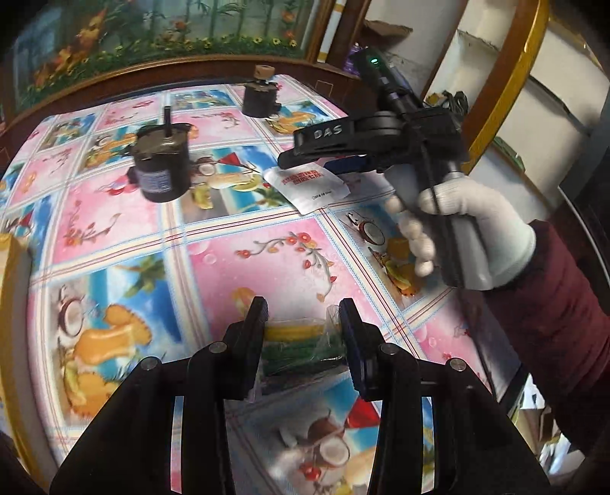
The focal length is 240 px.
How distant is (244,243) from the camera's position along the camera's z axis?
197 millimetres

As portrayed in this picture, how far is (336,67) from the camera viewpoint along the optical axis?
3.834ft

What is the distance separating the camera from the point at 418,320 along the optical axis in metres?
0.19

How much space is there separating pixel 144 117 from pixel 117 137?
0.249 ft

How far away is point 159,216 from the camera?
189 mm

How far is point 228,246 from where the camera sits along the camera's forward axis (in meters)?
0.19

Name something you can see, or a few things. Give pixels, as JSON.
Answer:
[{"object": "clear packet", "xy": [297, 345]}]

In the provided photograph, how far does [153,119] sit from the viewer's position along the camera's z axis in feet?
0.98

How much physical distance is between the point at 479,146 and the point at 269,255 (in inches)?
50.10

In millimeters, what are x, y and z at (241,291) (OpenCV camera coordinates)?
(-45, 32, 171)

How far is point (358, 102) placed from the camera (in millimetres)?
1288

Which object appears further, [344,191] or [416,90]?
[416,90]

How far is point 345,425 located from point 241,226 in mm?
184

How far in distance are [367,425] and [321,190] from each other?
22.7cm

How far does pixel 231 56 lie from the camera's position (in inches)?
33.64

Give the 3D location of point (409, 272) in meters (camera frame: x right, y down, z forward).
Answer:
(0.111, 0.023, 0.225)

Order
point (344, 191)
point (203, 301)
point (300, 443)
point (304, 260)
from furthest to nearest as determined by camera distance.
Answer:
point (344, 191)
point (304, 260)
point (203, 301)
point (300, 443)

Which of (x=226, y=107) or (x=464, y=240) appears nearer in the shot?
(x=464, y=240)
